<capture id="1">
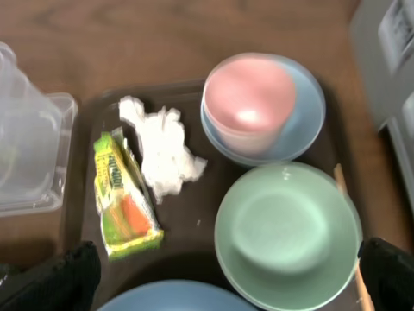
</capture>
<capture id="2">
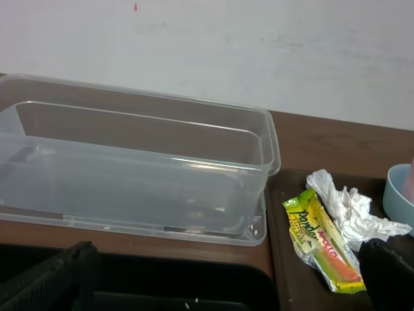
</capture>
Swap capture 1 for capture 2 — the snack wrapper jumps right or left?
Right.
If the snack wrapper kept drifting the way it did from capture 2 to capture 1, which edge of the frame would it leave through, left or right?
Left.
